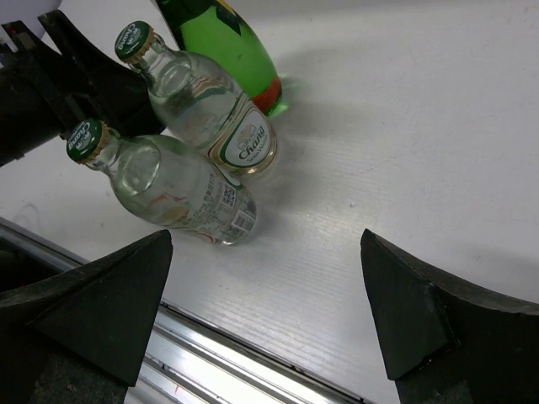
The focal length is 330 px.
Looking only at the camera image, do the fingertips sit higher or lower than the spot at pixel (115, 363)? Higher
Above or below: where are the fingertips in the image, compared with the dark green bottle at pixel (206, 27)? Below
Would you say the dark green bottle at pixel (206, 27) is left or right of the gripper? Left
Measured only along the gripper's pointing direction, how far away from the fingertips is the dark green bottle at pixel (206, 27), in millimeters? 182 millimeters
